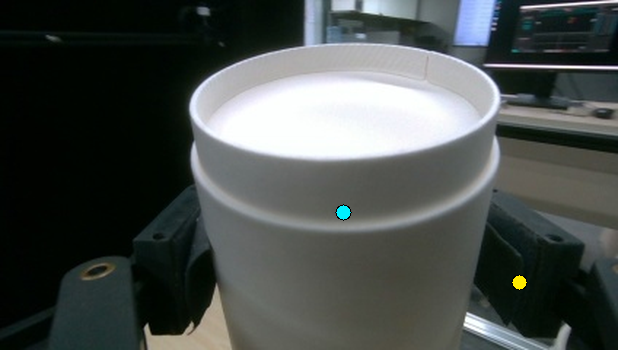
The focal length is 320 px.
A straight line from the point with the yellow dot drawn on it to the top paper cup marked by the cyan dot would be 51 millimetres long.
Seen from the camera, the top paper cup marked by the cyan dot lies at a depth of 48 millimetres.
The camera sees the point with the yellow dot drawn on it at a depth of 70 millimetres.
